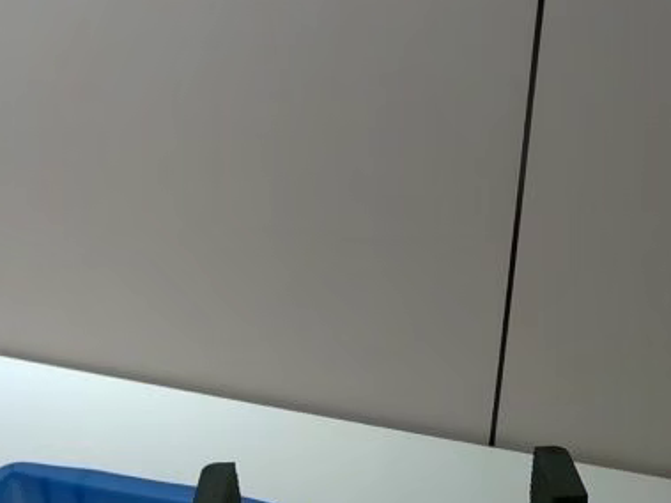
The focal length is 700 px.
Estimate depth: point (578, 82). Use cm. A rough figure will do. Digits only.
46

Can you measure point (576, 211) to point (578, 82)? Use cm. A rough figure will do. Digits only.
9

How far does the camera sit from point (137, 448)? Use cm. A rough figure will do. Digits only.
55

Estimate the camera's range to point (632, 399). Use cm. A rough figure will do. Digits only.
51

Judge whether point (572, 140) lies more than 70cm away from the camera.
no

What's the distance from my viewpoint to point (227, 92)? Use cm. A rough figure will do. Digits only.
53

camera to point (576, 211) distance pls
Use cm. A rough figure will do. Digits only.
48

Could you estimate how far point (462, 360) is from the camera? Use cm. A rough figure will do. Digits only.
54

